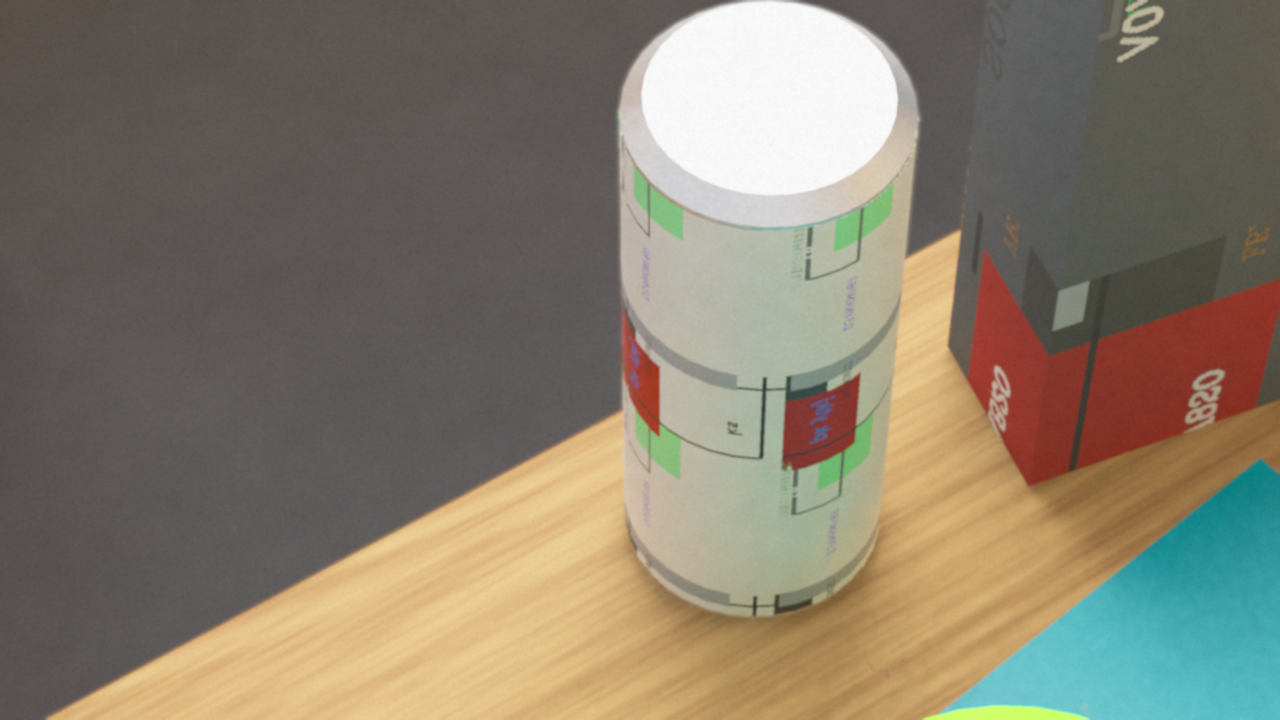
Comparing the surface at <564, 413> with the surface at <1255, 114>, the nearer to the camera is the surface at <1255, 114>.
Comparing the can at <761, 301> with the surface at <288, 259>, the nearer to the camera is the can at <761, 301>.
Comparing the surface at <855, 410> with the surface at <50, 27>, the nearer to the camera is the surface at <855, 410>.
